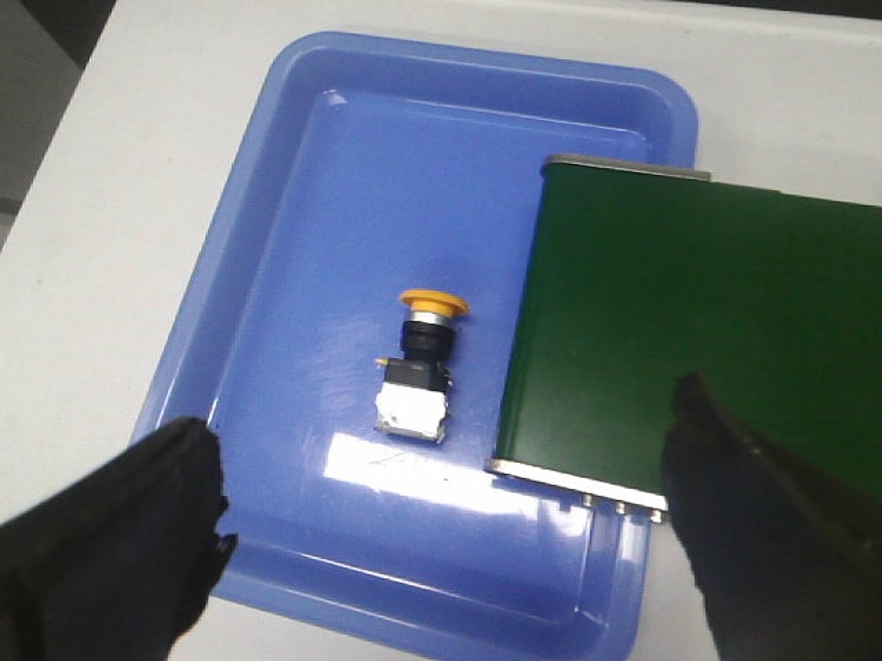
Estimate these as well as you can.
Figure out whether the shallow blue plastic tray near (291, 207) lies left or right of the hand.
Left

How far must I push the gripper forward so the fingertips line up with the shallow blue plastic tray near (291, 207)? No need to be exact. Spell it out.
Thirty-two centimetres

